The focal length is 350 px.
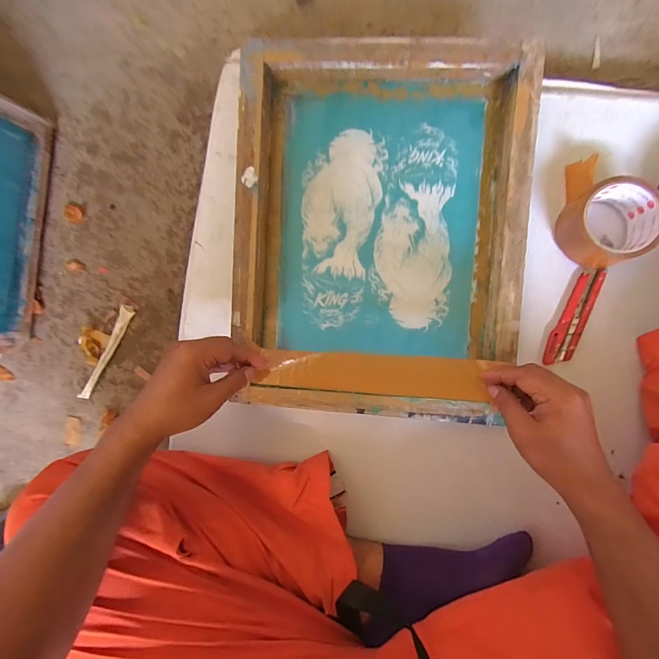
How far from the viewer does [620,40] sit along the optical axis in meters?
0.48

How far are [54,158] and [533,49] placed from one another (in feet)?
2.23

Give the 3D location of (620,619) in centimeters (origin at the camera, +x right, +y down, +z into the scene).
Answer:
(23.7, 23.6, 28.6)

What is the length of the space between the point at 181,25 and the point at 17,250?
0.42 metres

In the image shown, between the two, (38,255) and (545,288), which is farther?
(38,255)

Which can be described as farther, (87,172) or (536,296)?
(87,172)

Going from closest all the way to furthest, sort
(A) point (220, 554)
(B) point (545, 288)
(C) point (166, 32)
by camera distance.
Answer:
(A) point (220, 554)
(B) point (545, 288)
(C) point (166, 32)

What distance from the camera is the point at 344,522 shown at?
48.7 cm

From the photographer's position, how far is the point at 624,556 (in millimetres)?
286

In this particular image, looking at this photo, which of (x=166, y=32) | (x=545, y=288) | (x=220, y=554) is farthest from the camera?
(x=166, y=32)

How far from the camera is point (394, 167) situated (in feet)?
1.50

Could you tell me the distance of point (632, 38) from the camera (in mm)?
483

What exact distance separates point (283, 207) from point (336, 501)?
0.41 meters

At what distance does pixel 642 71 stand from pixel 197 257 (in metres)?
0.66

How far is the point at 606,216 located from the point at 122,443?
0.60 m

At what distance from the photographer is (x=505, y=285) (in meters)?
0.42

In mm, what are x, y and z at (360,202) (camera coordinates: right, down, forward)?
(41, -167, 463)

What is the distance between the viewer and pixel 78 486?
0.30 m

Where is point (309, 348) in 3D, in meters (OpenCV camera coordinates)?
(-0.028, 0.026, 0.484)

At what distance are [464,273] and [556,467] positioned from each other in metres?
0.24

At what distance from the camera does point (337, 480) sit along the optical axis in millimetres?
484

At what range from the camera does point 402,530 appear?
494 mm

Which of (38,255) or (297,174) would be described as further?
(38,255)
